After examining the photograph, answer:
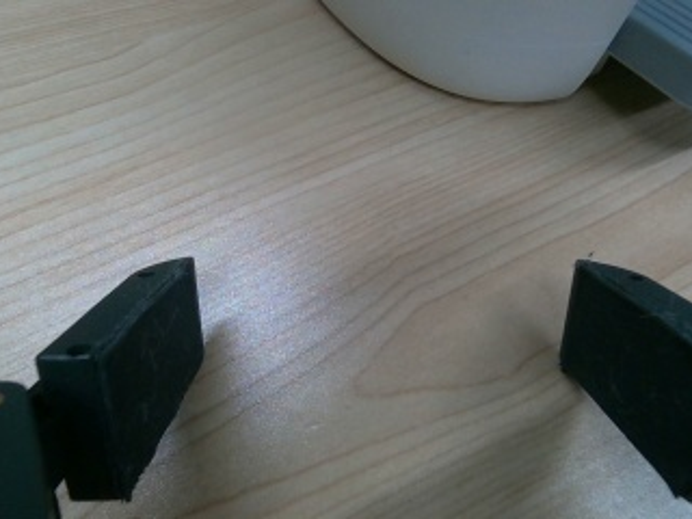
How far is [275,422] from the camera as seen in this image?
95 mm

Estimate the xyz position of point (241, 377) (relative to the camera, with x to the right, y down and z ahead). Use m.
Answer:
(-0.022, 0.025, 0.099)

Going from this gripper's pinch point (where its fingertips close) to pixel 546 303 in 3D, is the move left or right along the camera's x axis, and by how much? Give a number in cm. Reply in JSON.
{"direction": "right", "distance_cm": 3.9}

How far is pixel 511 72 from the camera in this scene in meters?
0.127

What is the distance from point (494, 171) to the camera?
0.128 metres

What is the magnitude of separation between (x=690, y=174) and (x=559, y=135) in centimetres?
3.6

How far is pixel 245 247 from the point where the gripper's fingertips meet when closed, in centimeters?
3.4

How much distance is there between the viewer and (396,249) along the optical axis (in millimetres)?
116

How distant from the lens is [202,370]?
0.326 ft

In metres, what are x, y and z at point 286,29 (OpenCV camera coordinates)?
(-0.020, -0.077, 0.156)

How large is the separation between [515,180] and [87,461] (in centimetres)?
11.4

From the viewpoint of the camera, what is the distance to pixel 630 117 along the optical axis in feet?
0.458

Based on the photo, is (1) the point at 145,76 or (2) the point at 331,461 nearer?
(2) the point at 331,461

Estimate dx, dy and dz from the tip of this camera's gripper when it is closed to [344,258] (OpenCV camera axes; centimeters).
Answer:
(-0.8, -0.8, 0.0)

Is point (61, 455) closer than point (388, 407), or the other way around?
point (61, 455)

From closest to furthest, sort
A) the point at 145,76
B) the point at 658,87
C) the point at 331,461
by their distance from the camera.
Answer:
the point at 331,461 < the point at 658,87 < the point at 145,76

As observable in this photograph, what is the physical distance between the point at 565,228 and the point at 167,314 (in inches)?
3.81

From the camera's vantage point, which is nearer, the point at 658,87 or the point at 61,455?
the point at 61,455

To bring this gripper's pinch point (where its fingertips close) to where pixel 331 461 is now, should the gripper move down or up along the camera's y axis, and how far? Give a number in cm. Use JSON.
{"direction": "down", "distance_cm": 3.2}

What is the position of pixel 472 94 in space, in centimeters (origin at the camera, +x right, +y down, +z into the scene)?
(3.7, -4.8, 13.7)

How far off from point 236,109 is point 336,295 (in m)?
0.067

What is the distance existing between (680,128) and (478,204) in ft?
0.226

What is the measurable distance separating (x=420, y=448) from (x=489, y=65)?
9.9 cm

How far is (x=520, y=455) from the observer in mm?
93

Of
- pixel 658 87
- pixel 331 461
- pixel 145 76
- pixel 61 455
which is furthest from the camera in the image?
pixel 145 76

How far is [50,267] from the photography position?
11.0 centimetres

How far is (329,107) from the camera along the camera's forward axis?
139mm
